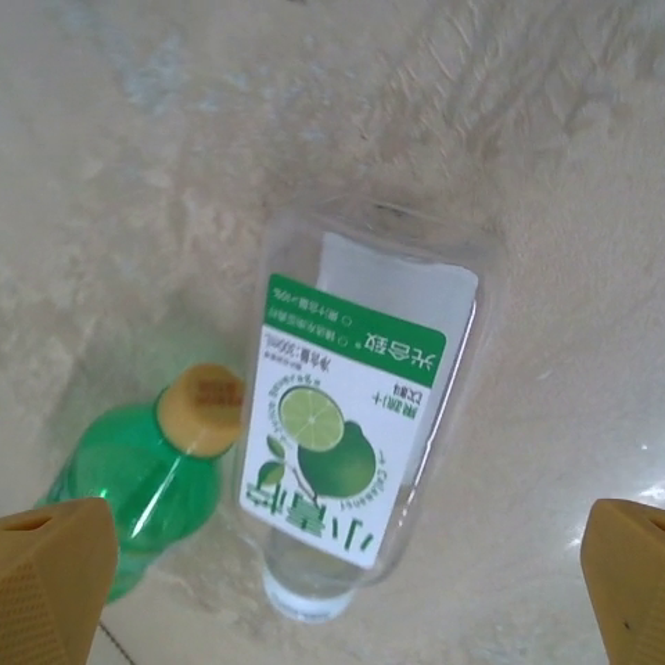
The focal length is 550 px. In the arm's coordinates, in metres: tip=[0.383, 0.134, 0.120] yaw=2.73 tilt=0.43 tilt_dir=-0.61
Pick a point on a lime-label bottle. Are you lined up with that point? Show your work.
Lime-label bottle: at (362, 402)
Going straight down, the gripper lands at: (443, 381)
Offset right in the image: about -0.023 m
Offset up in the image: about -0.011 m
Image right, in the arm's axes = (cos(yaw), sin(yaw)) = (cos(2.73), sin(2.73)) = (-0.916, 0.400)
Image up, in the arm's axes = (-sin(yaw), cos(yaw)) = (-0.400, -0.916)
Move = offset right * image right + offset up * image up = -0.023 * (-0.916, 0.400) + (-0.011) * (-0.400, -0.916) = (0.025, 0.001) m
New position = tip + move = (0.383, 0.134) + (0.025, 0.001) = (0.408, 0.135) m
Distance to move = sqrt(0.025^2 + 0.001^2) = 0.025 m
Lined up (within 0.02 m)? 0.025 >= 0.02, so no
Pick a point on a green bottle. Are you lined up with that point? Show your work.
Green bottle: at (128, 491)
Going straight down, the gripper lands at: (443, 381)
Offset right in the image: about -0.108 m
Offset up in the image: about -0.062 m
Image right, in the arm's axes = (cos(yaw), sin(yaw)) = (cos(2.73), sin(2.73)) = (-0.916, 0.400)
Image up, in the arm's axes = (-sin(yaw), cos(yaw)) = (-0.400, -0.916)
Move = offset right * image right + offset up * image up = -0.108 * (-0.916, 0.400) + (-0.062) * (-0.400, -0.916) = (0.124, 0.014) m
New position = tip + move = (0.383, 0.134) + (0.124, 0.014) = (0.507, 0.148) m
Distance to move = sqrt(0.124^2 + 0.014^2) = 0.125 m
Lined up (within 0.02 m)? 0.125 >= 0.02, so no
